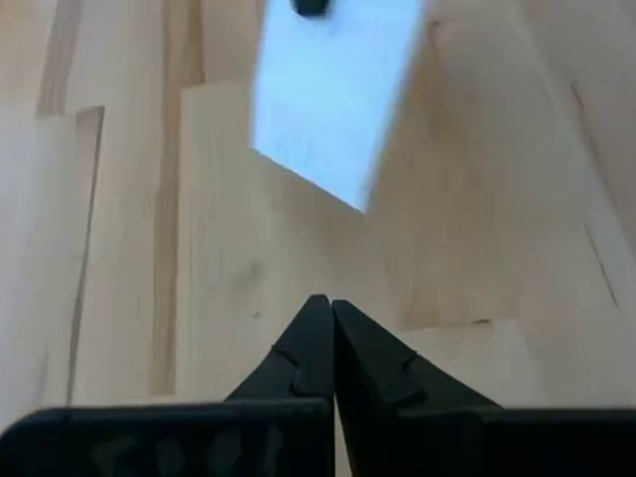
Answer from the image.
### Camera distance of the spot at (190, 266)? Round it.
18 cm

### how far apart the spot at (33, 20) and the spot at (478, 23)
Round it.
27 cm

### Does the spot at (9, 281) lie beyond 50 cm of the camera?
no

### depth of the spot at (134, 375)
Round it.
17 cm

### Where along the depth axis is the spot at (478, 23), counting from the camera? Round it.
22 cm

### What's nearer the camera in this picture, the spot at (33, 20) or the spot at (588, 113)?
the spot at (588, 113)

